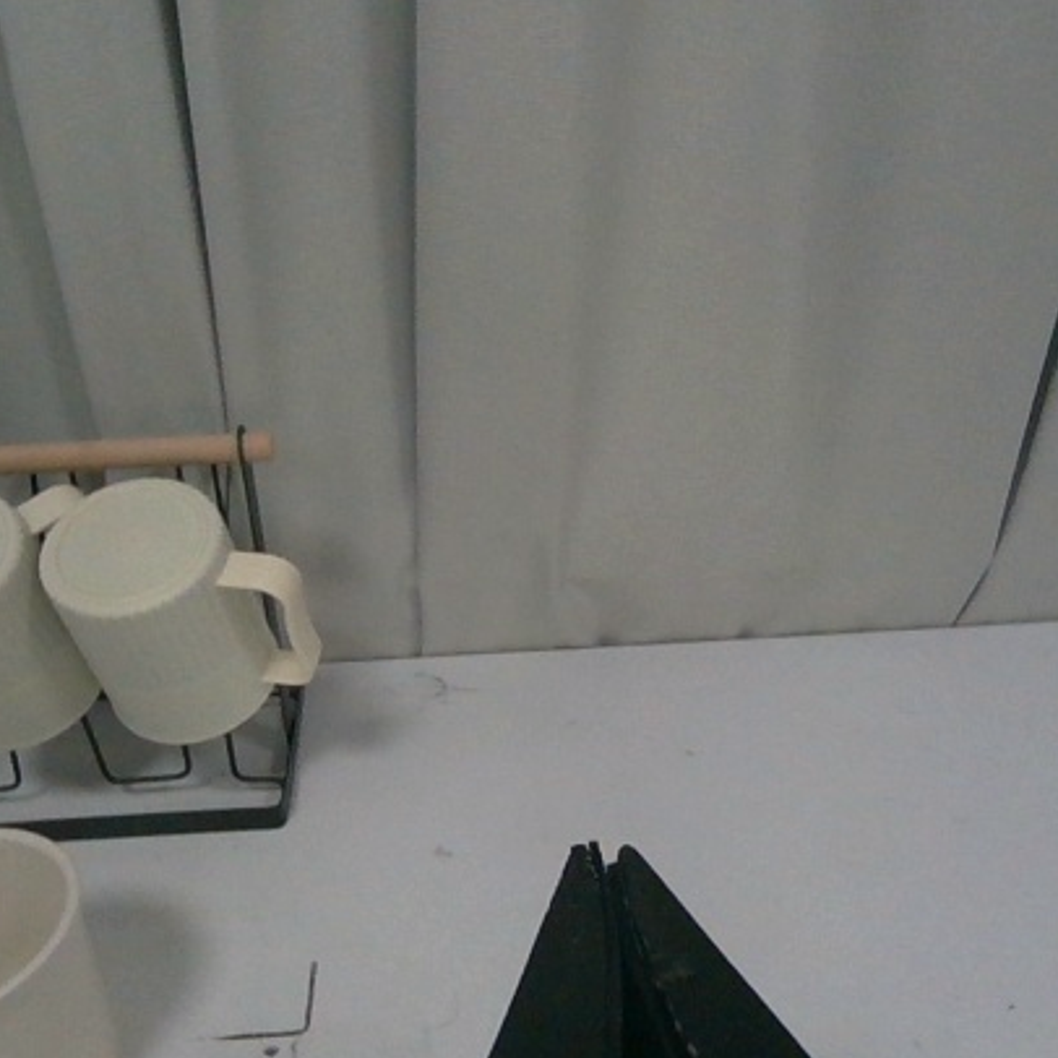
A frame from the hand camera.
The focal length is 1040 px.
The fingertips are 26.4 cm off the table.
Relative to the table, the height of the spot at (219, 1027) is 0.0 cm.
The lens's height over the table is 33.5 cm.
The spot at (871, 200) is 26.1 cm above the table.
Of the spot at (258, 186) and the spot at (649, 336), the spot at (649, 336) is lower.
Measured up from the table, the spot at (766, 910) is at 0.0 cm.
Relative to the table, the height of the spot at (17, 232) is 26.0 cm.
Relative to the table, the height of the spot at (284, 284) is 23.3 cm.
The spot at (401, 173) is 27.8 cm above the table.
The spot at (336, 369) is 19.0 cm above the table.
